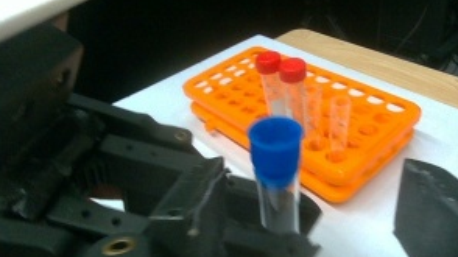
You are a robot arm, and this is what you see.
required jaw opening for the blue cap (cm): 1.4
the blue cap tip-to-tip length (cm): 2.0
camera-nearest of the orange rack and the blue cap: blue cap
